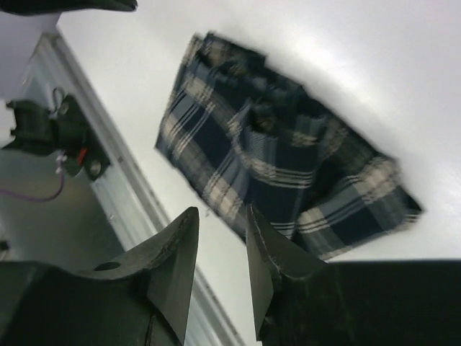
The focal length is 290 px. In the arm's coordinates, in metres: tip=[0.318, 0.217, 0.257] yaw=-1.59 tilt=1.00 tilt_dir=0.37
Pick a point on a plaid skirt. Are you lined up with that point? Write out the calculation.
Plaid skirt: at (229, 108)
Where the gripper would land if it went straight down: (304, 196)
Offset right in the picture ≈ -0.092 m
Offset up in the picture ≈ 0.100 m
Picture right, in the arm's axes = (cos(yaw), sin(yaw)) = (cos(-1.59), sin(-1.59)) = (-0.019, -1.000)
Picture up, in the arm's axes = (-sin(yaw), cos(yaw)) = (1.000, -0.019)
Move = offset right * picture right + offset up * picture up = -0.092 * (-0.019, -1.000) + 0.100 * (1.000, -0.019) = (0.102, 0.090) m
Target = tip + move = (0.318, 0.217) + (0.102, 0.090) = (0.420, 0.307) m
Length of the move = sqrt(0.102^2 + 0.090^2) = 0.136 m
Lined up (within 0.02 m)? 0.136 >= 0.02, so no
